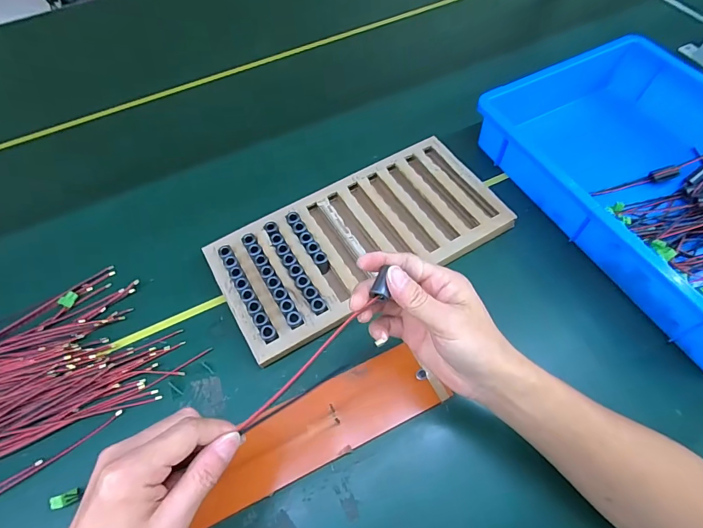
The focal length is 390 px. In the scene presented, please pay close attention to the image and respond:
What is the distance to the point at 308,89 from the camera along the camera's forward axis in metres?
0.78

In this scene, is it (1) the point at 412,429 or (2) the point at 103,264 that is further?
(2) the point at 103,264

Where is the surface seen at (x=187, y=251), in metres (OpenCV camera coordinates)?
(-0.217, -0.016, 0.517)

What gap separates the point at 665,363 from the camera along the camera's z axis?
1.366 feet

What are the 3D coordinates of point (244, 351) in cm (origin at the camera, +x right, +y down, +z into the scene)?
(-12.1, 9.9, 44.3)

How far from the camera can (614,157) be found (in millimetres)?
638

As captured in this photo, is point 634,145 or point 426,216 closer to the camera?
point 426,216

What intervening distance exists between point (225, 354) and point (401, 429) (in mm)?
209

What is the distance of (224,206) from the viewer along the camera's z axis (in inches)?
22.27

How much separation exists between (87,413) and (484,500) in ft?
1.34

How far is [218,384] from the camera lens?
427mm

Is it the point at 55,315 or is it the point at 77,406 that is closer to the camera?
the point at 77,406

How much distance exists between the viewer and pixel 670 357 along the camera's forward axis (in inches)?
16.47

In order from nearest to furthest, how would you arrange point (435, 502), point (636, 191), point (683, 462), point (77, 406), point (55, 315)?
point (683, 462), point (435, 502), point (77, 406), point (55, 315), point (636, 191)

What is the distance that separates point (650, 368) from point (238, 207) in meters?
0.54

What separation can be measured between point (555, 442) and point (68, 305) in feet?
1.78

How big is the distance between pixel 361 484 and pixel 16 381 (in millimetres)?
383

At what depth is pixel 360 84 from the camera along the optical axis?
0.79 meters

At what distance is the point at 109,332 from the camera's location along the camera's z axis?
17.97 inches

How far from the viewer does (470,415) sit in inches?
15.87

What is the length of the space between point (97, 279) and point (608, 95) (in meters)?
0.77

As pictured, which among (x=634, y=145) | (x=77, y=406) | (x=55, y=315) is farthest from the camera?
(x=634, y=145)

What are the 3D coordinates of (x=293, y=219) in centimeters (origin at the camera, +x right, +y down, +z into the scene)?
(-7.3, -5.6, 49.5)
